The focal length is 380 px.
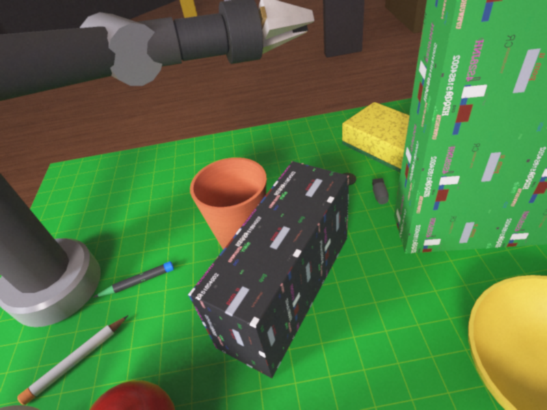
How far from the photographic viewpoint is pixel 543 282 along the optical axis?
12.68 inches

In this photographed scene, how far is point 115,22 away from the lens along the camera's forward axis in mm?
444

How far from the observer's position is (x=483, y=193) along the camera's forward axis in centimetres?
33.9

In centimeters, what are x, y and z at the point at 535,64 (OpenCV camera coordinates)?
(17.5, -9.4, 25.5)

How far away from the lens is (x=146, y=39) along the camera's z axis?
45.8 centimetres

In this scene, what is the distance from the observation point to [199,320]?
376 mm

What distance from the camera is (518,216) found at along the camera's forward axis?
360mm

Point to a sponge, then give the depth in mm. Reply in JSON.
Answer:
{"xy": [377, 134], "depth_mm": 493}

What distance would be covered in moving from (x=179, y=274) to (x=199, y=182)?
105 mm

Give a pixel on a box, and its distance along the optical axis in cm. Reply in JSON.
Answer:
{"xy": [275, 267], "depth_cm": 29.4}

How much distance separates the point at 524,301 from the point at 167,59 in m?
0.466

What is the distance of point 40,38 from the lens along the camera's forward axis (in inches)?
14.52

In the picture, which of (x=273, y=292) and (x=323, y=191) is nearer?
(x=273, y=292)

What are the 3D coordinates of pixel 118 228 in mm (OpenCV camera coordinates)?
(-195, 30, 480)

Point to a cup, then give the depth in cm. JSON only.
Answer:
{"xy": [228, 191], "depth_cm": 43.1}

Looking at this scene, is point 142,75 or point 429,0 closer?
point 429,0

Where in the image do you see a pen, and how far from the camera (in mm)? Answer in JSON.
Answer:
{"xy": [68, 362], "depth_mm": 351}

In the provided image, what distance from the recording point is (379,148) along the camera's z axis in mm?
494

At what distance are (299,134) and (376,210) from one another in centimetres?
18.8

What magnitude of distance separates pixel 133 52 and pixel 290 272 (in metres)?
0.336

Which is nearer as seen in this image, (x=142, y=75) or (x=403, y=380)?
(x=403, y=380)
